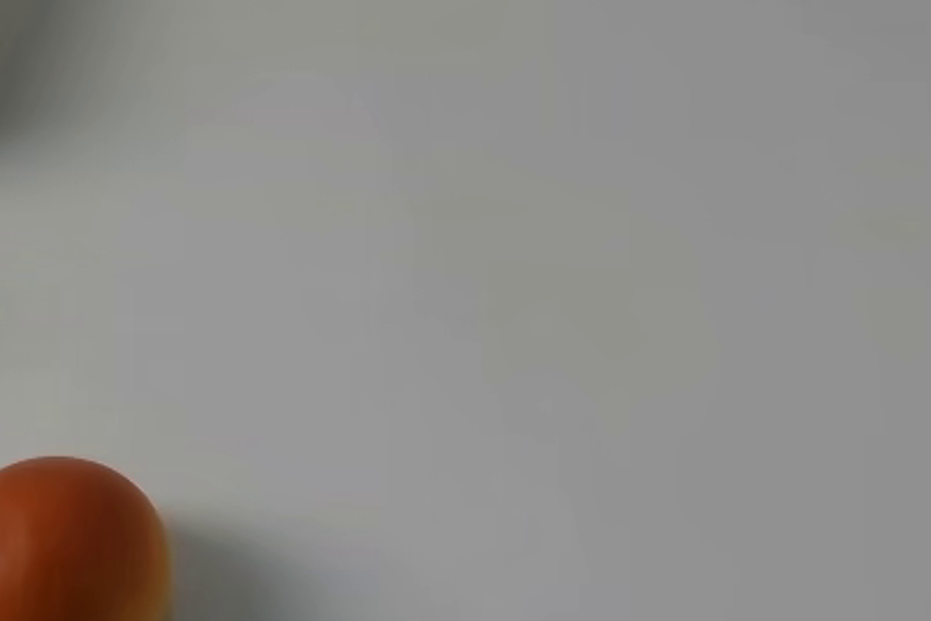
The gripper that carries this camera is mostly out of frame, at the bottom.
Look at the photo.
Camera view: the round orange-red fruit left or right of the gripper? Use a full sentence. The lateral correction needed for the round orange-red fruit is to the left.
what's the forward distance to the round orange-red fruit from the fingertips along the gripper's pointing direction
(in millimetres) Use a full sentence. Along the gripper's pointing direction, the round orange-red fruit lies ahead of the fingertips by 193 mm.
